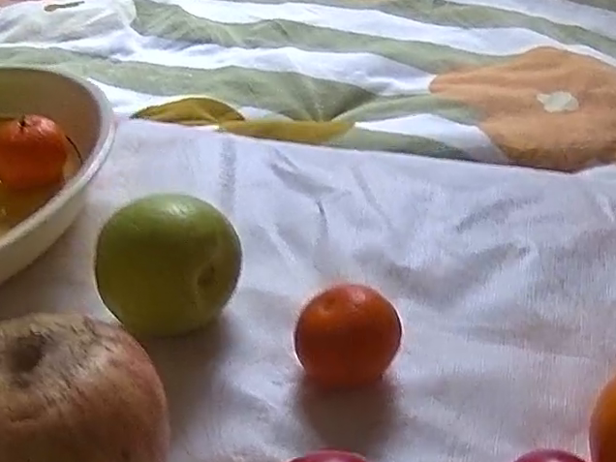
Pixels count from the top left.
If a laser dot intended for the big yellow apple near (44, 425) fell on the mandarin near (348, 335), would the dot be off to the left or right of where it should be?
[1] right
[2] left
1
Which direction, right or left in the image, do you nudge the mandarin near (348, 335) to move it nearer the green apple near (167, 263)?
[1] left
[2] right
1
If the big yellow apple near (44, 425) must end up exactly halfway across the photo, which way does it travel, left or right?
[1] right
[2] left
1
